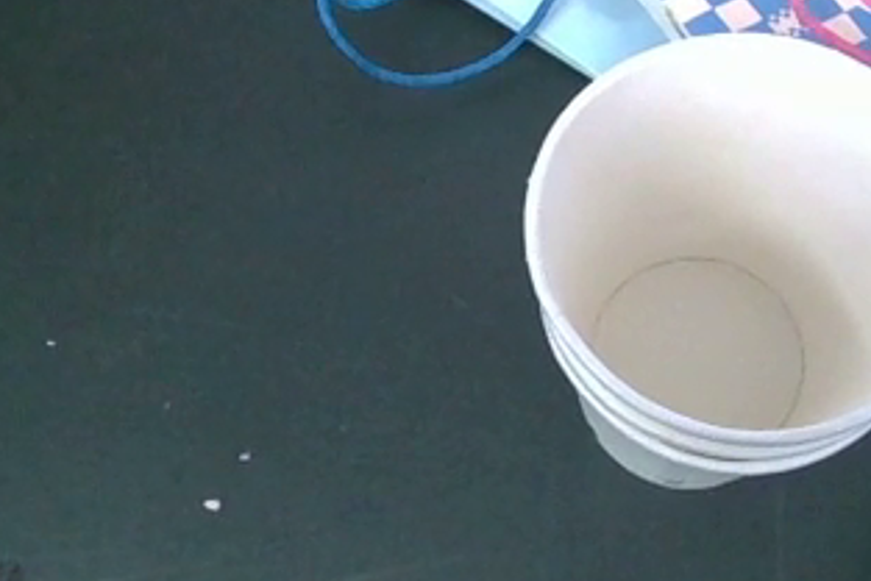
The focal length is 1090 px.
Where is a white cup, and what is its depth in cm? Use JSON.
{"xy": [752, 229], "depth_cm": 29.5}
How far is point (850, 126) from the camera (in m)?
0.236
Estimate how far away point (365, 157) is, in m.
0.382
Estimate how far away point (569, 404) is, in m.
0.348
